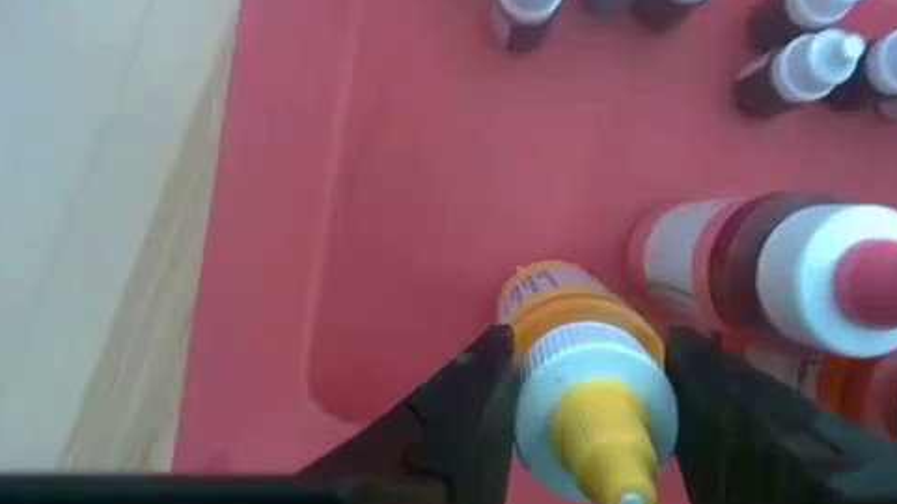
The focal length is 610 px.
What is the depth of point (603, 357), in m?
0.091
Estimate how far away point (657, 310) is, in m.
0.181
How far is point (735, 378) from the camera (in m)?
0.084
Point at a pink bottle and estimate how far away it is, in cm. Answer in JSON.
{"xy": [836, 280], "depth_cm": 10.1}
